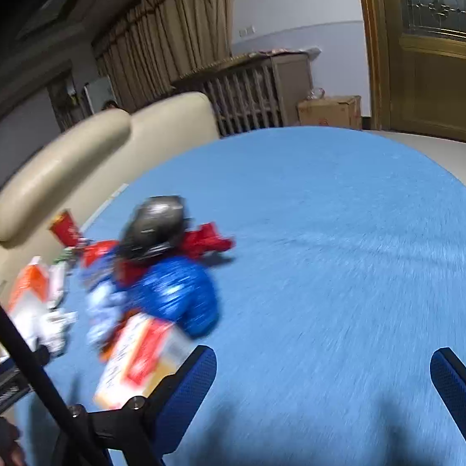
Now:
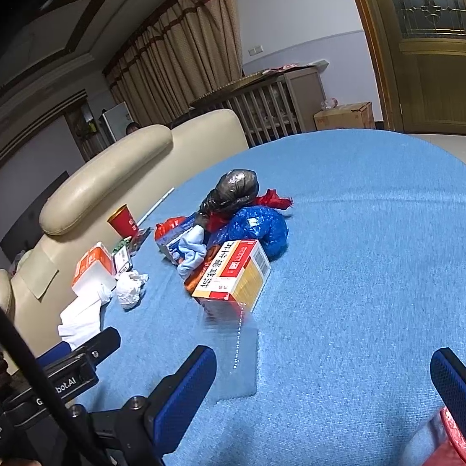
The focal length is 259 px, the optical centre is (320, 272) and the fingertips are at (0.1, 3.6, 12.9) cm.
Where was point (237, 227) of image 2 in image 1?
[152, 295]
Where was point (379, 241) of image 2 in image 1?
[349, 332]
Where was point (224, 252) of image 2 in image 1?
[129, 340]
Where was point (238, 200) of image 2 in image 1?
[156, 247]
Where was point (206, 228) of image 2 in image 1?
[122, 279]
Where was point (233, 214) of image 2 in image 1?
[150, 266]
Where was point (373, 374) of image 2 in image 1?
out of view
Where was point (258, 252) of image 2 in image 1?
[173, 343]
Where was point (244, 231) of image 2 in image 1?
[156, 305]
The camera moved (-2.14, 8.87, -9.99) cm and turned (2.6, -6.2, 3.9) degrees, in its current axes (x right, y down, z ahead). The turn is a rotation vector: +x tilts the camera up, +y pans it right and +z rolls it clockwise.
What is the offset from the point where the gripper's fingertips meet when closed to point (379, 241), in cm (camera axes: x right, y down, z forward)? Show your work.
Same point in image 1: (349, 332)
Lens distortion: small
With the camera's turn undone = (349, 332) rotated by (-2.6, 6.2, -3.9) degrees = (383, 343)
Disparity in y = 343 − 241 = 102 px
Pixels from centre = 343 − 272 = 71 px
Depth = (focal length × move down − pixels from centre × move ahead) / disparity = (259 × 8.87 − 71 × (-9.99)) / 102 = (2297.33 − (-709.29)) / 102 = 3006.62 / 102 = 29.5 cm
Right of the camera = (x − centre x) × depth / focal length = (379 − 320) × 29.5 / 259 = 6.7 cm
Down from the camera = (y − centre y) × depth / focal length = (241 − 272) × 29.5 / 259 = -3.5 cm
From the fingertips = (right, down, depth) − fingertips = (6.7, -3.5, 29.5) − (0.1, 3.6, 12.9) = (6.6, -7.1, 16.6) cm
Would closing now pinch that exact spot? no
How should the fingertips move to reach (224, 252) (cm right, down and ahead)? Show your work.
Same point in image 1: (129, 340)
Lens distortion: too large to triangulate
Estimated depth ≈ 27.0 cm
Right of the camera ≈ -10.6 cm
Down from the camera ≈ -2.2 cm
From the fingertips = (right, down, depth) − fingertips = (-10.6, -2.2, 27.0) − (0.1, 3.6, 12.9) = (-10.7, -5.8, 14.1) cm
Would closing now pinch that exact spot? no
